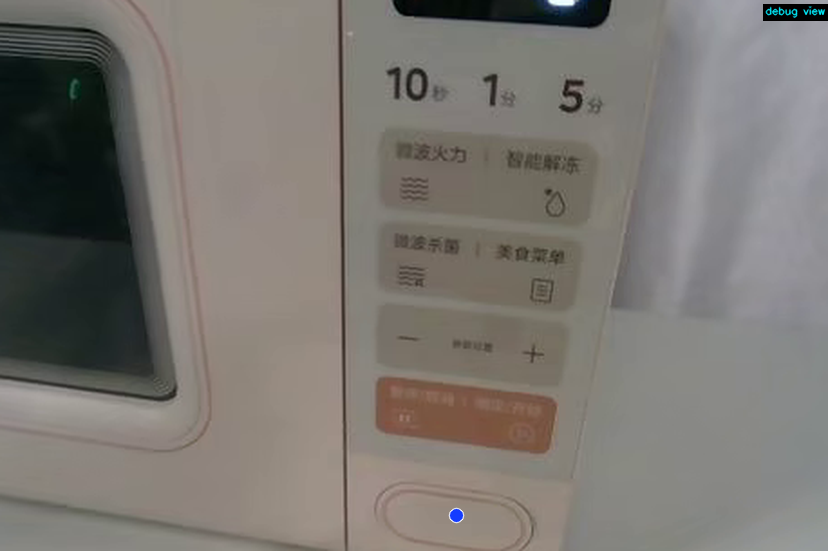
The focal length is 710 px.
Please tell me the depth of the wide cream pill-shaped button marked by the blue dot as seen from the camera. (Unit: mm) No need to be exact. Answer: 257 millimetres
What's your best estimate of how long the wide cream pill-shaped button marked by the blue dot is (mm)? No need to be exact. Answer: 57 millimetres
